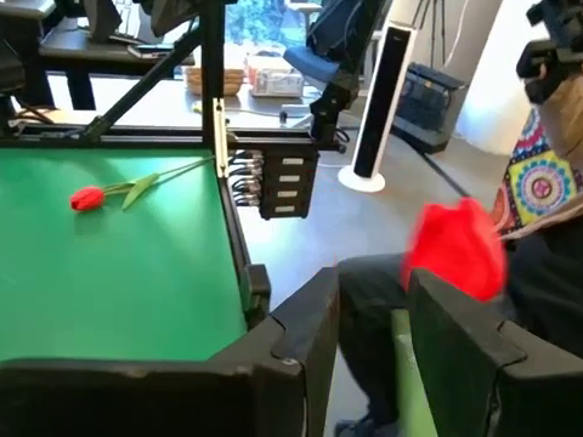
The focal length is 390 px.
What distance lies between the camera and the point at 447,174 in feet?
8.597

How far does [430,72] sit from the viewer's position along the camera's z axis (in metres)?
2.816

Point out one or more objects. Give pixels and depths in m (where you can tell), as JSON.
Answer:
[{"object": "green table", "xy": [72, 279], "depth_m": 0.521}, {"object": "bright red tulip", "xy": [454, 247]}]

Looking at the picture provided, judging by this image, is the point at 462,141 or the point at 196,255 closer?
the point at 196,255

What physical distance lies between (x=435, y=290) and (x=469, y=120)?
347.0cm

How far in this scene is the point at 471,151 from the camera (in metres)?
2.965

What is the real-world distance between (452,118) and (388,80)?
1.054 m

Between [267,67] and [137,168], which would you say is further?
[267,67]

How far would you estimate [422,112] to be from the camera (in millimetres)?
2946

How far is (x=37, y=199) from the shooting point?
647 mm

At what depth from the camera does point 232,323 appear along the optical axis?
0.483 m

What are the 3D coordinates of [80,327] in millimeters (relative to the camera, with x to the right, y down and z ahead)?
(-236, 123, 466)

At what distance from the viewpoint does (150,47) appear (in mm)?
1110

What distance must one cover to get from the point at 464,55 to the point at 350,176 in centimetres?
164.1

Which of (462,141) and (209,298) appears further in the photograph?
(462,141)

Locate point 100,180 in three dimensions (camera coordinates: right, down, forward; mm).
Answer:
(-324, -65, 706)

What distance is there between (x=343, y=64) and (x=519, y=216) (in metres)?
1.450

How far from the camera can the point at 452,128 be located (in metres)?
2.962
